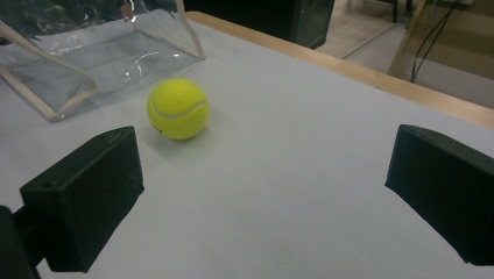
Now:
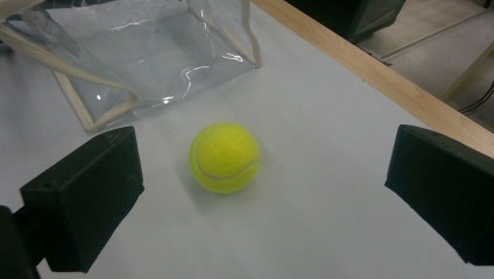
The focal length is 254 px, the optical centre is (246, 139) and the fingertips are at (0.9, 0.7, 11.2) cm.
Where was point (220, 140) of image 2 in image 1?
[171, 85]
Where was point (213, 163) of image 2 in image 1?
[167, 102]
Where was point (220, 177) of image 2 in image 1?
[175, 114]
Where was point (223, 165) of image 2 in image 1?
[176, 103]
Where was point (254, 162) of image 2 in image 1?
[203, 103]
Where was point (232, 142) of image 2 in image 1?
[181, 85]
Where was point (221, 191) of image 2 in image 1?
[180, 133]
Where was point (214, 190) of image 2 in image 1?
[173, 134]
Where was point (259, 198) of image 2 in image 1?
[216, 141]
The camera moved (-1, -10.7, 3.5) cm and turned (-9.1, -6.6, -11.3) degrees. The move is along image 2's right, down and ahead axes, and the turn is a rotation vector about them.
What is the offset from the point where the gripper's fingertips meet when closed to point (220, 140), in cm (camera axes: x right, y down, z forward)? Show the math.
Match in image 1: (171, 85)
Lens distortion: small
Without the rotation = (171, 85) rotated by (9.1, 6.6, 11.3) degrees = (215, 32)
Shift in y = 32 - 140 = -108 px
Pixels from centre = 32 - 139 = -107 px
Depth = (focal length × move down - pixels from centre × move ahead) / shift = (254 × (-10.7) - (-107) × 3.5) / (-108) = (-2717.8 - (-374.5)) / (-108) = -2343.3 / (-108) = 21.7 cm
Right of the camera = (x - centre x) × depth / focal length = (220 - 246) × 21.7 / 254 = -2.2 cm
Down from the camera = (y - centre y) × depth / focal length = (140 - 139) × 21.7 / 254 = 0.1 cm
Offset = (right, down, depth) - fingertips = (-2.2, 0.1, 21.7) - (0.9, 0.7, 11.2) = (-3.1, -0.6, 10.5) cm
If I closed now, would that point be between the fingertips? no
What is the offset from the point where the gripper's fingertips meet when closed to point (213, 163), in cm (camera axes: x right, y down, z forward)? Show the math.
Match in image 1: (167, 102)
Lens distortion: small
Without the rotation = (167, 102) rotated by (9.1, 6.6, 11.3) degrees = (208, 49)
Shift in y = 49 - 163 = -114 px
Pixels from centre = 49 - 139 = -90 px
Depth = (focal length × move down - pixels from centre × move ahead) / shift = (254 × (-10.7) - (-90) × 3.5) / (-114) = (-2717.8 - (-315)) / (-114) = -2402.8 / (-114) = 21.1 cm
Right of the camera = (x - centre x) × depth / focal length = (213 - 246) × 21.1 / 254 = -2.7 cm
Down from the camera = (y - centre y) × depth / focal length = (163 - 139) × 21.1 / 254 = 2.0 cm
Offset = (right, down, depth) - fingertips = (-2.7, 2.0, 21.1) - (0.9, 0.7, 11.2) = (-3.6, 1.3, 9.9) cm
If I closed now, would that point be between the fingertips? no
